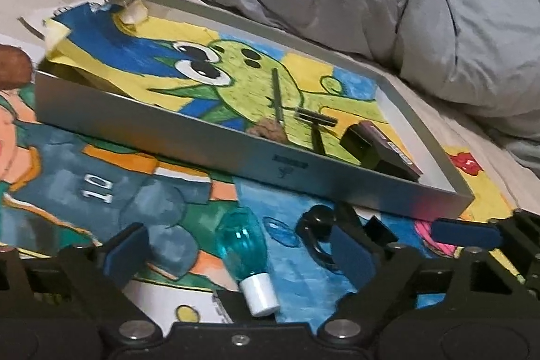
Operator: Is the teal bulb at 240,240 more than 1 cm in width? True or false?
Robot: True.
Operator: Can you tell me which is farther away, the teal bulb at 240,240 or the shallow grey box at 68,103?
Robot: The shallow grey box is more distant.
